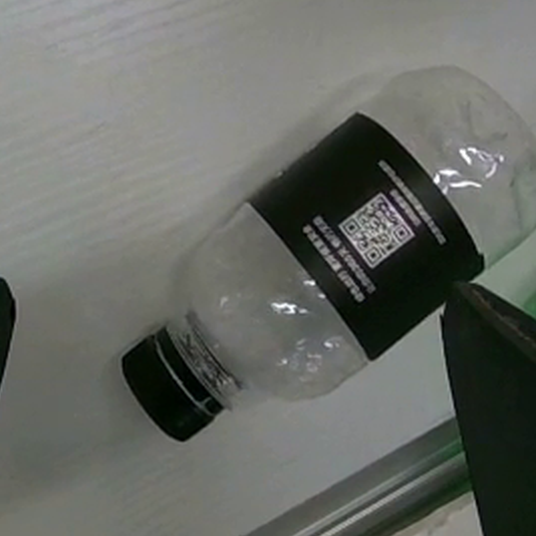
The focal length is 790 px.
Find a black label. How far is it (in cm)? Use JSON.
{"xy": [358, 211], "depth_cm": 20.9}
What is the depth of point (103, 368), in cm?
25.0
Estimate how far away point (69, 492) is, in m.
0.254
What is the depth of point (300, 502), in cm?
28.3
